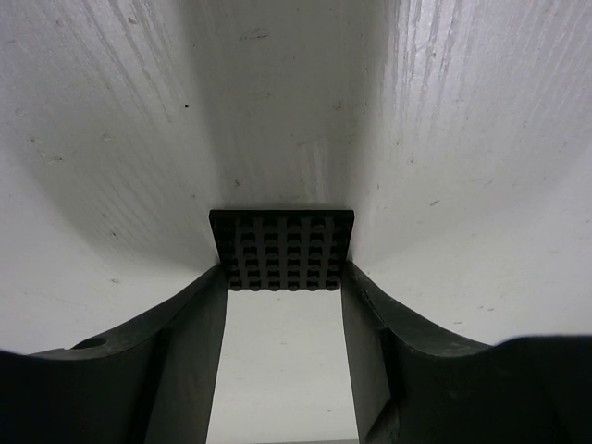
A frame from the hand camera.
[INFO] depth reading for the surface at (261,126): 3.8 inches.
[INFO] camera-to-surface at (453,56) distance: 3.3 inches.
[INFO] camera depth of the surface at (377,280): 6.4 inches.
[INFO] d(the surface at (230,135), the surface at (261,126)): 0.4 inches.
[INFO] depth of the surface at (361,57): 3.3 inches.
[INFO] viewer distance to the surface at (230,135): 3.9 inches.
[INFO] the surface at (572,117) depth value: 3.8 inches.
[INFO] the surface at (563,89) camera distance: 3.6 inches.
